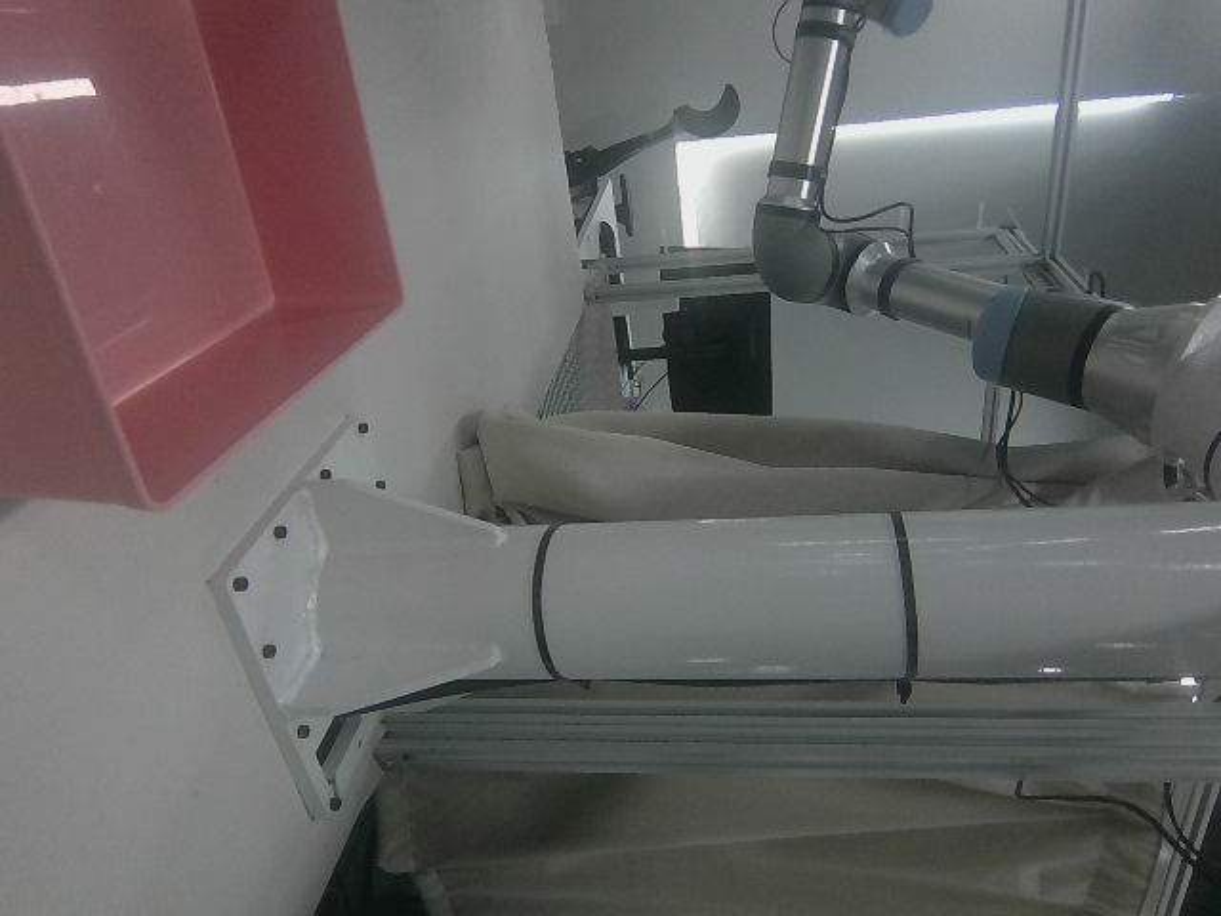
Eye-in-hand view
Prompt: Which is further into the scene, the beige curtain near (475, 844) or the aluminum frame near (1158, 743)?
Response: the beige curtain

